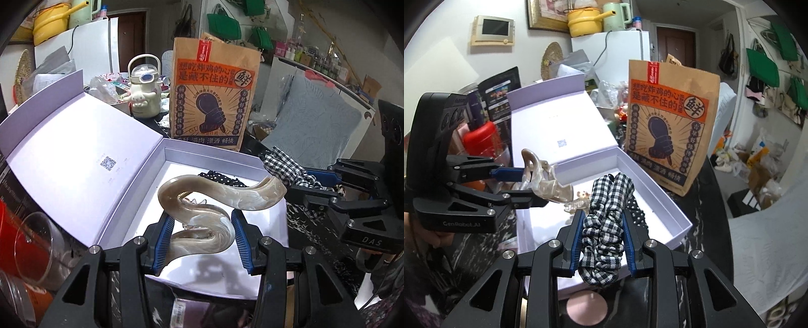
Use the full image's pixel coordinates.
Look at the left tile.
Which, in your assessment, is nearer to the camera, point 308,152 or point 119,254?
point 119,254

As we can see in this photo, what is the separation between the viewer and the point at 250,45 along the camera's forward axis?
1650mm

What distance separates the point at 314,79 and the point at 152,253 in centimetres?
151.2

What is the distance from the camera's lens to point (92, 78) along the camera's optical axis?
27.7cm

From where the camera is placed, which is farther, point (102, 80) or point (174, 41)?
point (102, 80)

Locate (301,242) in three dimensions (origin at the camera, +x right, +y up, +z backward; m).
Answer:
(0.175, -0.124, -0.209)

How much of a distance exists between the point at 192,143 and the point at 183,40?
0.587 feet

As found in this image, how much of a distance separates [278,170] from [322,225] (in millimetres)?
226

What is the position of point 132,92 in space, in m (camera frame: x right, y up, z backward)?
(-0.193, 0.220, -0.362)

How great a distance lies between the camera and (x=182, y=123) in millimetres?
277

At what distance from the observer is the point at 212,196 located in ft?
0.332

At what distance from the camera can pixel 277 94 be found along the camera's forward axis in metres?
1.349

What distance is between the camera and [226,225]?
96 millimetres

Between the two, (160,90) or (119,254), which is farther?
(160,90)

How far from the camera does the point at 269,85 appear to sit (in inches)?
55.25

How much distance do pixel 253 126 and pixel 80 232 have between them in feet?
5.348

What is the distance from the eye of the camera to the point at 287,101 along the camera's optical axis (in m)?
0.694
